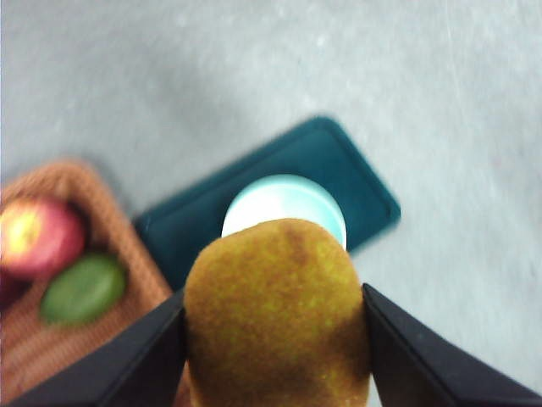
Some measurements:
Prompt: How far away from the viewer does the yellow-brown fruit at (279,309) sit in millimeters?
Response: 99

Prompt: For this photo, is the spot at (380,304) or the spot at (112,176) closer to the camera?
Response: spot at (380,304)

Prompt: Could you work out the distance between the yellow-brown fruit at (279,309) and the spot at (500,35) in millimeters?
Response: 583

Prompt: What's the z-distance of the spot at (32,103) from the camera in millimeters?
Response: 448

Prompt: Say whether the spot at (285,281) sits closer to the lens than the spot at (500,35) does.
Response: Yes.

